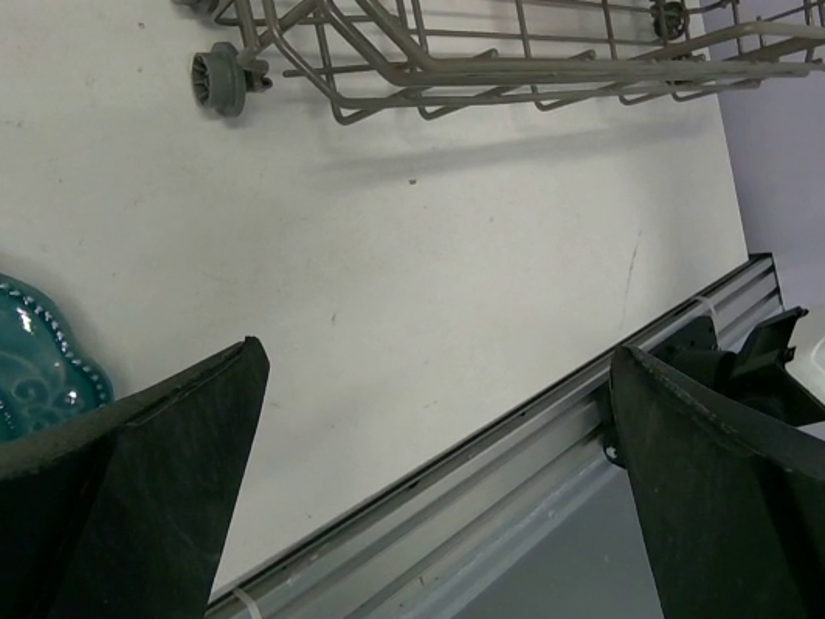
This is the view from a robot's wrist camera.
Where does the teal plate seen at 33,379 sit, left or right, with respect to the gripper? Left.
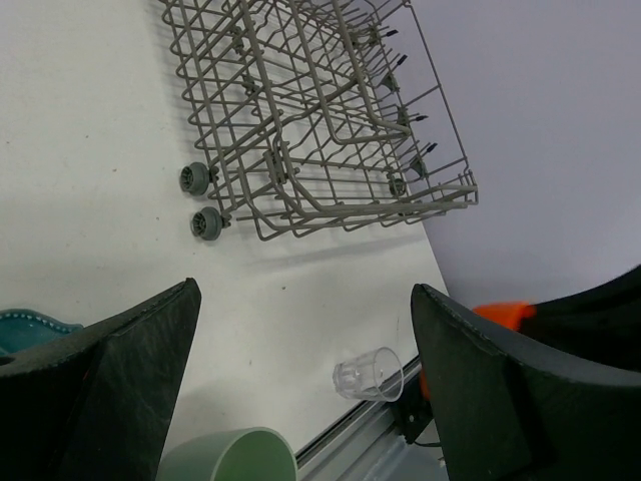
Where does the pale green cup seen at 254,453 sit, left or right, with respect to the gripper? Left.
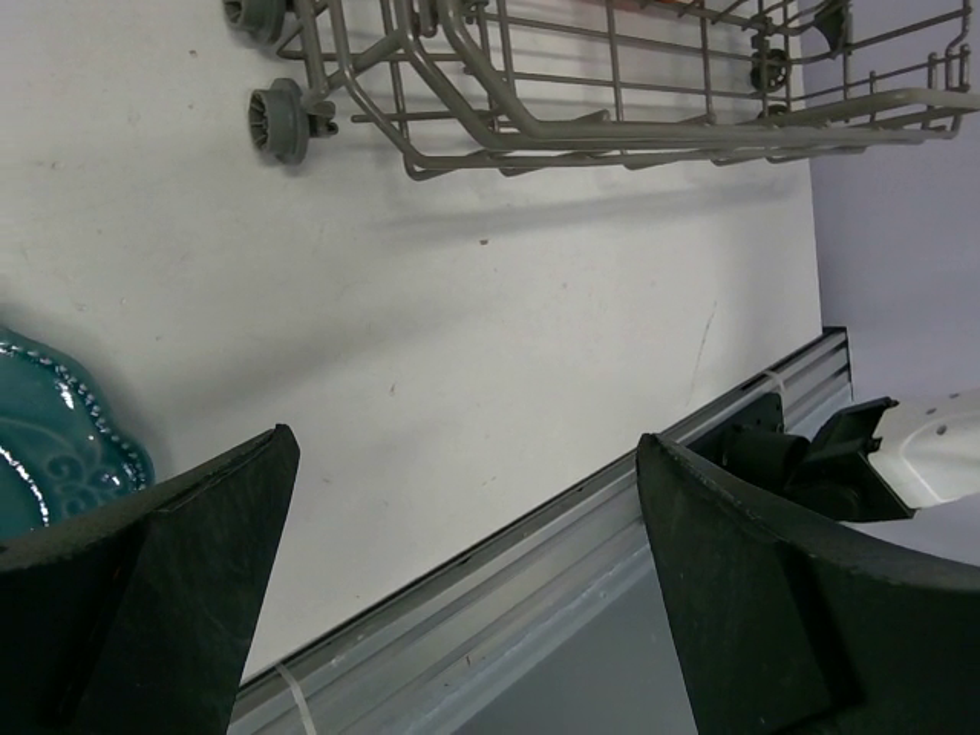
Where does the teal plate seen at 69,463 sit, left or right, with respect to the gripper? Left.
